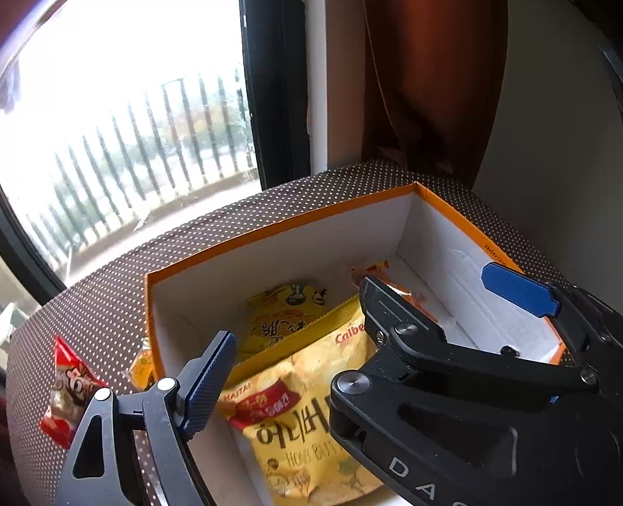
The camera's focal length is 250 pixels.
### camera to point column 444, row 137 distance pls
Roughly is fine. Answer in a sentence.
Its depth is about 384 mm.

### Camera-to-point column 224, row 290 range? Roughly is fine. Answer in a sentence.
It's roughly 227 mm from the lens.

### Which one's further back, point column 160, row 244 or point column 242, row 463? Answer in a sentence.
Point column 160, row 244 lies farther out.

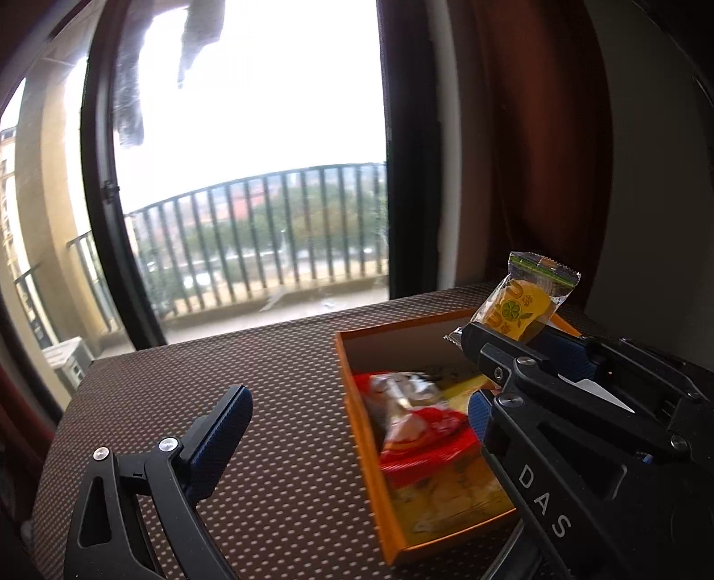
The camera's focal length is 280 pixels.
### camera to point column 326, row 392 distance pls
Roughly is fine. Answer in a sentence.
Its depth is about 359 mm.

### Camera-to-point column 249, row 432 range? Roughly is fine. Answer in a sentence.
It's roughly 298 mm from the lens.

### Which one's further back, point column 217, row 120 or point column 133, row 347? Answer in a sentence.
Point column 133, row 347 lies farther out.

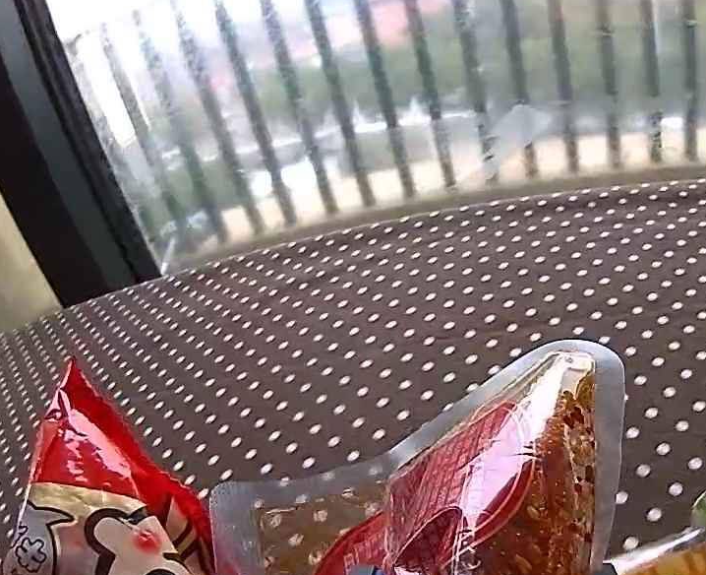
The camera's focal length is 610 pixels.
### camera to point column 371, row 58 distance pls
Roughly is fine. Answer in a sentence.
Its depth is about 487 mm.

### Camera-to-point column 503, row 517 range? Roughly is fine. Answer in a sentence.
It's roughly 95 mm from the lens.

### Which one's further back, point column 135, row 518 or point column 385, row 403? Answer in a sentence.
Point column 385, row 403 lies farther out.

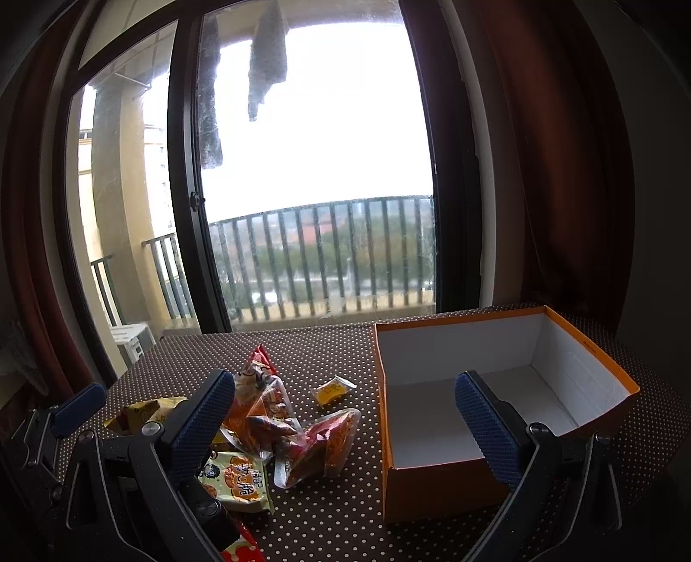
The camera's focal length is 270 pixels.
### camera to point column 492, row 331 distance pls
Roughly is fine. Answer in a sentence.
Its depth is about 340 mm.

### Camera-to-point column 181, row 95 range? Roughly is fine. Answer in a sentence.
It's roughly 495 mm from the lens.

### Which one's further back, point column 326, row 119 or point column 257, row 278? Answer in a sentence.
Point column 257, row 278 lies farther out.

